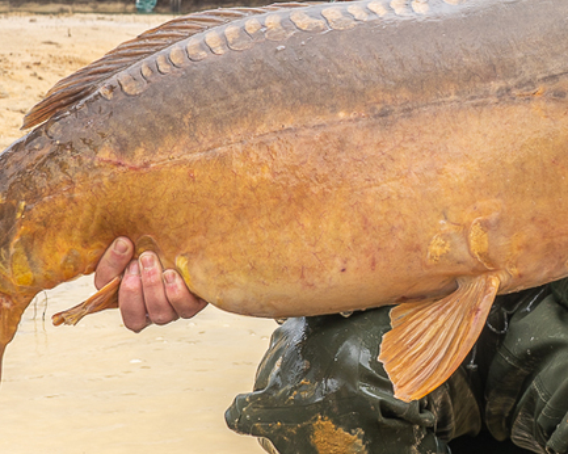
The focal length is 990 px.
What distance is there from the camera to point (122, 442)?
112 inches

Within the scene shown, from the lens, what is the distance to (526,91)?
175 cm

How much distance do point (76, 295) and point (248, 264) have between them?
2.49m

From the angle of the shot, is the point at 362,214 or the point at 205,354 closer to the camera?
the point at 362,214

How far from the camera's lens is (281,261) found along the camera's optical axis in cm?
189

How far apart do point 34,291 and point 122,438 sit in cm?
90

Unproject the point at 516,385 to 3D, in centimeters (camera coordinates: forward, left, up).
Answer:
(253, -59, -40)

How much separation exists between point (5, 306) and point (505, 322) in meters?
1.24

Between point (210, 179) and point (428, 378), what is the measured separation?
55cm

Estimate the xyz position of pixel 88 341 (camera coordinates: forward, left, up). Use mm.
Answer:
(3668, 685, -399)

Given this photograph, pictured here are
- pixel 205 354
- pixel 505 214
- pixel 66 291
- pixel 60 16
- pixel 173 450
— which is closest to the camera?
pixel 505 214

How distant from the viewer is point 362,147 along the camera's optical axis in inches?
71.2

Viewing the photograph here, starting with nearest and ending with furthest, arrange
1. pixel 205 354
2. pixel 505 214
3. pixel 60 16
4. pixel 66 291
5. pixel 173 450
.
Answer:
pixel 505 214 → pixel 173 450 → pixel 205 354 → pixel 66 291 → pixel 60 16

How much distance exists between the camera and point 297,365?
242 centimetres

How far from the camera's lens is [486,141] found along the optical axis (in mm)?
1760

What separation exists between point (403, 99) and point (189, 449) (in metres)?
1.40

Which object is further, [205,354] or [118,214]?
[205,354]

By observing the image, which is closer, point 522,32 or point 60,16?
point 522,32

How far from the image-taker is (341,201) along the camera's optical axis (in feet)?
5.99

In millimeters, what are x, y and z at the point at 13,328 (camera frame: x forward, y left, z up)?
(2096, 539, -199)

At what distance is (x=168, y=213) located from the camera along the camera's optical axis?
1.95m

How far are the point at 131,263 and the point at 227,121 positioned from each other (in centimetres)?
36

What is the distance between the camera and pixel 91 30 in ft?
55.3
